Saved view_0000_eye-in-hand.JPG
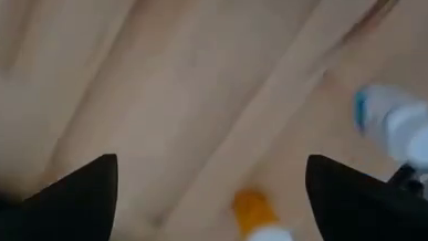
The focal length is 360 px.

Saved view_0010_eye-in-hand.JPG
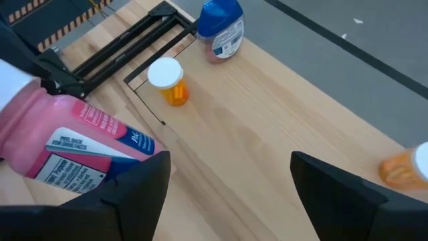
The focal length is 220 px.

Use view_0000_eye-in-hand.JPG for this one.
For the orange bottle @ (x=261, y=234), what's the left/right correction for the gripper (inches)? right: 2.4
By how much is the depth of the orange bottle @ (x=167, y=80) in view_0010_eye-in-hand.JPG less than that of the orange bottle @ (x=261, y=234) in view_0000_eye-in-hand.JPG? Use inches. 2.3
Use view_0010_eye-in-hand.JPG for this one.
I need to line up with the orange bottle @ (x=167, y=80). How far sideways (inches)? left: 2.7
